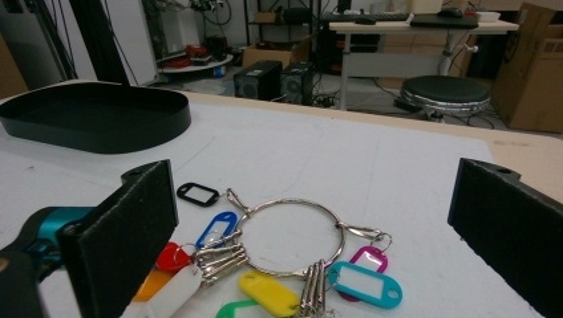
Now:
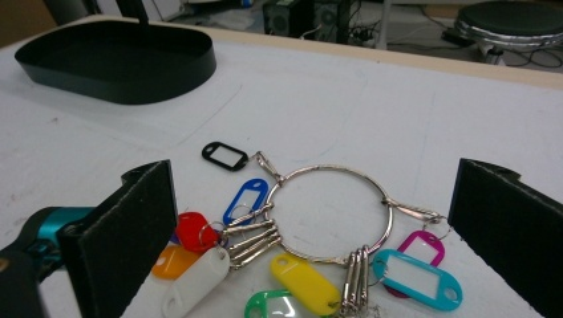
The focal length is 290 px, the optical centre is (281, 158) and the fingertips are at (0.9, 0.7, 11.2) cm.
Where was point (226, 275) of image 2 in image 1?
[198, 289]
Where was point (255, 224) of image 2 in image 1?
[225, 248]
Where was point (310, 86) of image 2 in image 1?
[274, 137]
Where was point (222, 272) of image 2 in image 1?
[194, 285]
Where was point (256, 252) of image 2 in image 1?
[226, 270]
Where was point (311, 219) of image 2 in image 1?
[275, 243]
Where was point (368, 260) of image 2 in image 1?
[324, 272]
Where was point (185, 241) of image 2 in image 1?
[161, 263]
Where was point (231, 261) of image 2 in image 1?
[203, 277]
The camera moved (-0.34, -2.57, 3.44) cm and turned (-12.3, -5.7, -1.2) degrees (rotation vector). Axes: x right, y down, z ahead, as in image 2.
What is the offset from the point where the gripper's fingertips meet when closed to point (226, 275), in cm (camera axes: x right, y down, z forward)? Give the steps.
Match in image 1: (198, 289)
Lens distortion: small
Corrected for the turn = (198, 289) rotated by (12.3, 5.7, 1.2) degrees = (231, 216)
Shift in y = 216 - 275 = -59 px
Pixels from centre = 216 - 158 = 58 px
Depth = (focal length × move down - pixels from centre × move ahead) / shift = (290 × (-2.57) - 58 × 3.44) / (-59) = (-745.3 - 199.52) / (-59) = -944.82 / (-59) = 16.0 cm
Right of the camera = (x - centre x) × depth / focal length = (226 - 281) × 16.0 / 290 = -3.0 cm
Down from the camera = (y - centre y) × depth / focal length = (275 - 158) × 16.0 / 290 = 6.5 cm
Offset = (right, down, depth) - fingertips = (-3.0, 6.5, 16.0) - (0.9, 0.7, 11.2) = (-3.9, 5.8, 4.8) cm
Between the fingers? no
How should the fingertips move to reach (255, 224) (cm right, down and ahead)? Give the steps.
Match in image 1: (225, 248)
Lens distortion: small
Corrected for the turn = (225, 248) rotated by (12.3, 5.7, 1.2) degrees = (255, 181)
Shift in y = 181 - 224 = -43 px
Pixels from centre = 181 - 158 = 23 px
Depth = (focal length × move down - pixels from centre × move ahead) / shift = (290 × (-2.57) - 23 × 3.44) / (-43) = (-745.3 - 79.12) / (-43) = -824.42 / (-43) = 19.2 cm
Right of the camera = (x - centre x) × depth / focal length = (255 - 281) × 19.2 / 290 = -1.7 cm
Down from the camera = (y - centre y) × depth / focal length = (224 - 158) × 19.2 / 290 = 4.4 cm
Offset = (right, down, depth) - fingertips = (-1.7, 4.4, 19.2) - (0.9, 0.7, 11.2) = (-2.6, 3.7, 8.0) cm
Between the fingers? no
